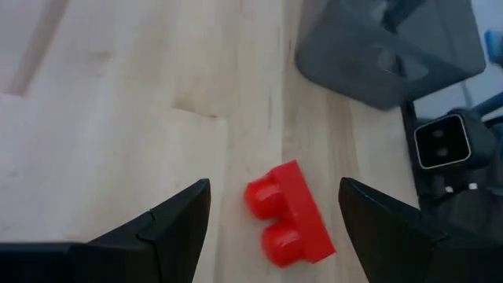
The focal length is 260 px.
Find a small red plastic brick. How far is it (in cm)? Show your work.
Position in the image: (278, 197)
Edge pixels: (267, 174), (303, 259)
Size in pixels = √((303 - 267)² + (259 - 174)²) = 92 px
Actual size ≈ 5.6 cm
Distance = focal length · actual size / size in pixels = 260 · 5.6 / 92 = 15.8 cm
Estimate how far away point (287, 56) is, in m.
0.242
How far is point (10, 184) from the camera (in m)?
0.141
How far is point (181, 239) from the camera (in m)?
0.074
